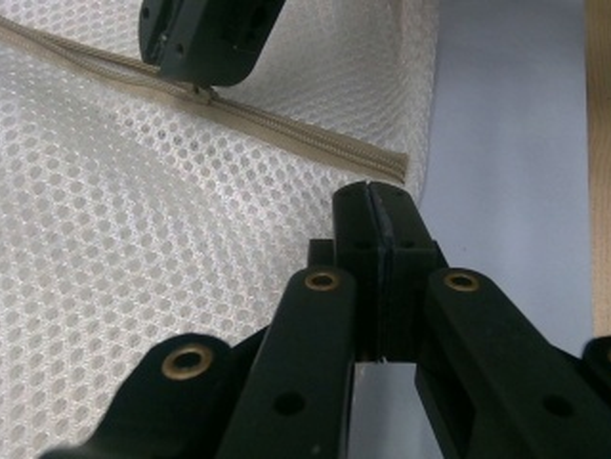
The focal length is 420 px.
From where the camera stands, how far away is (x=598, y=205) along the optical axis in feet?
0.45

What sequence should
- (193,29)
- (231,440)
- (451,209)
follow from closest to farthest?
(231,440) → (193,29) → (451,209)

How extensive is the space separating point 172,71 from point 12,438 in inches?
3.43

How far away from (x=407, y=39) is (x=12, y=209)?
0.13 metres

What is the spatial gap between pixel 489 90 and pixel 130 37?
0.409 feet

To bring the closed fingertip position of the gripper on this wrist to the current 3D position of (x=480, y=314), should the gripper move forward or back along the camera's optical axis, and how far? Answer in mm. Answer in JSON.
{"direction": "back", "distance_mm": 54}

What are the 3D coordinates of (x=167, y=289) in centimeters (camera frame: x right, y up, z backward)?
(-3.2, -1.4, -10.1)

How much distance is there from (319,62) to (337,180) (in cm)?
4.9

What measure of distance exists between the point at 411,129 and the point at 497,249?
4.5 cm

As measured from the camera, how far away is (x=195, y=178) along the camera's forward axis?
11.2cm

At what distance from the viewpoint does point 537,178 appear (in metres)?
0.13

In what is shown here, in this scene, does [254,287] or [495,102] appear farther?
[495,102]

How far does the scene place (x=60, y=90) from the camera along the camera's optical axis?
0.412 feet

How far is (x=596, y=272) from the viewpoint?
12.6cm

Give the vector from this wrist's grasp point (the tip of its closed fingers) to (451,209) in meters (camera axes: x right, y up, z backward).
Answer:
(0.025, 0.008, -0.011)

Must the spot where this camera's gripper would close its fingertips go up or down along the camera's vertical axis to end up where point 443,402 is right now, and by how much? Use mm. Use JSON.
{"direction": "down", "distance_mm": 25}

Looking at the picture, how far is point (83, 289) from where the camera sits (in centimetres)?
10.1

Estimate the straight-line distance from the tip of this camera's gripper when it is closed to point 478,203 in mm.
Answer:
37

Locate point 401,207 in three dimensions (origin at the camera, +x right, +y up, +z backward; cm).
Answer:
(1.9, 0.4, -8.0)

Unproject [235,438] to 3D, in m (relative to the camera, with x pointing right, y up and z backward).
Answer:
(-0.007, -0.021, -0.041)

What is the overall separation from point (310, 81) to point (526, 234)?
0.269ft

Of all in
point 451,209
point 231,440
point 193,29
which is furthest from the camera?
point 451,209

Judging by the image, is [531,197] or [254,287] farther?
[531,197]

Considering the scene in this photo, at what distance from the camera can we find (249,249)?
4.17 inches

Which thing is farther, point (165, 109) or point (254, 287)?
point (165, 109)

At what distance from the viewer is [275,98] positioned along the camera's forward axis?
129mm

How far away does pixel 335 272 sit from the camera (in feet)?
0.21
